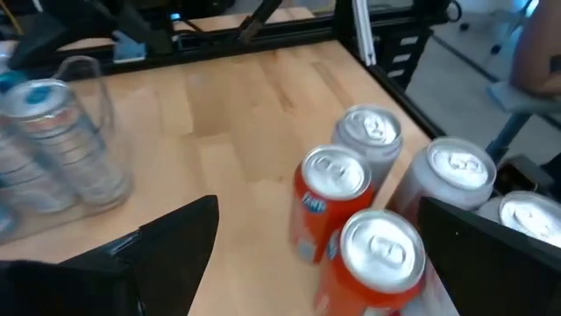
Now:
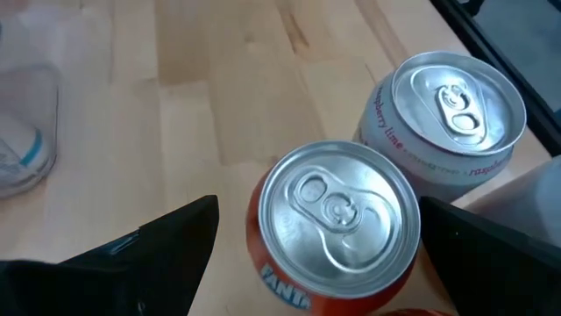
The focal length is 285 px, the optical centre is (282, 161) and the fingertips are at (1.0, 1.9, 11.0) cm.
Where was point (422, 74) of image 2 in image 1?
[356, 114]
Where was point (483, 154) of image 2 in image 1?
[386, 145]
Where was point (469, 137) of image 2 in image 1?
[379, 139]
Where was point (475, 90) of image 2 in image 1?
[380, 119]
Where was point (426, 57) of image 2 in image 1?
[357, 107]
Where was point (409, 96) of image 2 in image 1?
[351, 124]
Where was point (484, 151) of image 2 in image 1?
[386, 143]
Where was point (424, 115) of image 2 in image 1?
[359, 132]
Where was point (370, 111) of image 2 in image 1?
[334, 133]
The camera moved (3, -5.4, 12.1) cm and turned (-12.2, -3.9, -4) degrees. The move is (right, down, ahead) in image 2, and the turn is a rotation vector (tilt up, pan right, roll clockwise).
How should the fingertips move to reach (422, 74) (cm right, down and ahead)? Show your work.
Same point in image 1: (356, 114)
Lens distortion: small
With the camera's turn undone = (356, 114) rotated by (12.2, 3.9, 4) degrees = (388, 53)
Disparity in x = 388 − 422 = -34 px
Pixels from centre = 388 − 282 = 106 px
Depth = (focal length × move right − pixels from centre × move ahead) ÷ disparity = (285 × 3 − 106 × 12.1) ÷ (-34) = (855 − 1282.6) ÷ (-34) = -427.6 ÷ (-34) = 12.6 cm
Right of the camera = (x − centre x) × depth ÷ focal length = (422 − 282) × 12.6 ÷ 285 = 6.2 cm
Down from the camera = (y − centre y) × depth ÷ focal length = (74 − 161) × 12.6 ÷ 285 = -3.8 cm
From the fingertips = (right, down, depth) − fingertips = (6.2, -3.8, 12.6) − (1.0, 1.9, 11.0) = (5.2, -5.7, 1.6) cm
Would closing now pinch that exact spot? no
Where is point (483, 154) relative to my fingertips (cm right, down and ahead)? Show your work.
Same point in image 1: (386, 145)
Lens distortion: small
With the camera's turn undone = (386, 145) rotated by (12.2, 3.9, 4) degrees = (416, 90)
Disparity in x = 416 − 483 = -67 px
Pixels from centre = 416 − 282 = 134 px
Depth = (focal length × move right − pixels from centre × move ahead) ÷ disparity = (285 × 3 − 134 × 12.1) ÷ (-67) = (855 − 1621.4) ÷ (-67) = -766.4 ÷ (-67) = 11.4 cm
Right of the camera = (x − centre x) × depth ÷ focal length = (483 − 282) × 11.4 ÷ 285 = 8.0 cm
Down from the camera = (y − centre y) × depth ÷ focal length = (154 − 161) × 11.4 ÷ 285 = -0.3 cm
From the fingertips = (right, down, depth) − fingertips = (8.0, -0.3, 11.4) − (1.0, 1.9, 11.0) = (7.0, -2.2, 0.4) cm
Would closing now pinch that exact spot? no
